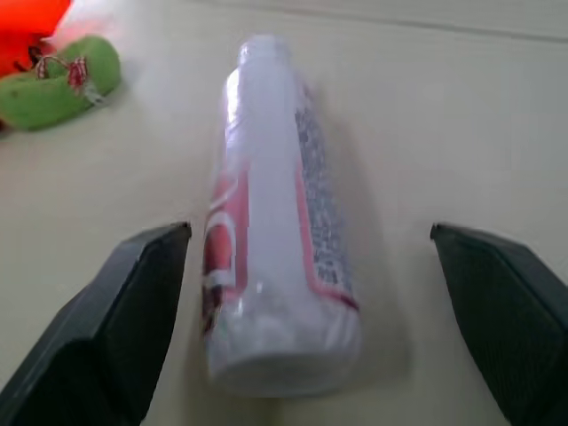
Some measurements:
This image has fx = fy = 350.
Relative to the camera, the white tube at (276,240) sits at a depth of 7.9 cm.
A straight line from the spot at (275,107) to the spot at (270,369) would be 7.8 cm long.
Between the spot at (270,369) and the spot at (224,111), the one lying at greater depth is the spot at (224,111).
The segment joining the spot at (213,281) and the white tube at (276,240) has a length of 1.6 cm.
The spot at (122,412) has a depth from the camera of 6.3 cm.
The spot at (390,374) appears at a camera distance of 8.4 cm.
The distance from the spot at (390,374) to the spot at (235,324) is 4.1 cm.
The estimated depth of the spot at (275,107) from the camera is 11.4 cm.
